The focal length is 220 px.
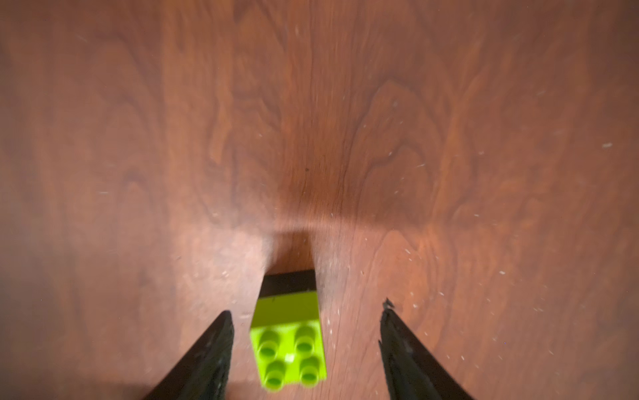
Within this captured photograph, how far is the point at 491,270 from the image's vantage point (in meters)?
0.14

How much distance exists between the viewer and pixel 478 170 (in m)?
0.12

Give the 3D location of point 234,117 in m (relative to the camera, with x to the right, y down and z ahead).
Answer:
(-0.039, -0.037, 0.112)

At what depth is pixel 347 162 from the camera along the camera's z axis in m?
0.12

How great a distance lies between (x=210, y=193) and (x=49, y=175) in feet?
0.27

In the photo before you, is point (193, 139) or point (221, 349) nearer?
point (221, 349)

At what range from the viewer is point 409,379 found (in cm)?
7.4

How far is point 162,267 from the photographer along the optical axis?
133mm

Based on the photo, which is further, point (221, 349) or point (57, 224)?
point (57, 224)

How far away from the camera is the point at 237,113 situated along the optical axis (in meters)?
0.11

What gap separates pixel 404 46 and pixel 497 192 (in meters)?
0.09

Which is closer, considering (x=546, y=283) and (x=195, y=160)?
(x=195, y=160)

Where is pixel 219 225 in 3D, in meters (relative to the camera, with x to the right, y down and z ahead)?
(-0.053, 0.015, 0.126)

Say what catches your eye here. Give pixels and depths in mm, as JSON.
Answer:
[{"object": "black brick", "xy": [288, 283], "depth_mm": 125}]

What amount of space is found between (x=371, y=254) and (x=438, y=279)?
4.6 centimetres

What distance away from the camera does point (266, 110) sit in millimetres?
112

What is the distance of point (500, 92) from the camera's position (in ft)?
0.37

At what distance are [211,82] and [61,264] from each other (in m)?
0.13
